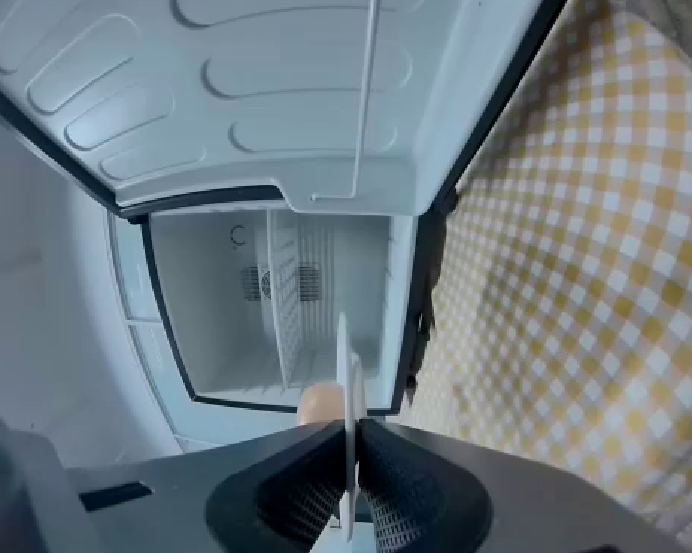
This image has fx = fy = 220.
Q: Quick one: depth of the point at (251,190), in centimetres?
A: 24.0 centimetres.
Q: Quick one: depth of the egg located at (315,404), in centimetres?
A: 12.7 centimetres.
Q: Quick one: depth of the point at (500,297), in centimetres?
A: 18.3 centimetres.
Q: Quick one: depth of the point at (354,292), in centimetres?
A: 55.1 centimetres.
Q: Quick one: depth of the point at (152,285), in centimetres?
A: 33.1 centimetres.
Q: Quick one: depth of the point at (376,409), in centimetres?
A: 39.2 centimetres.
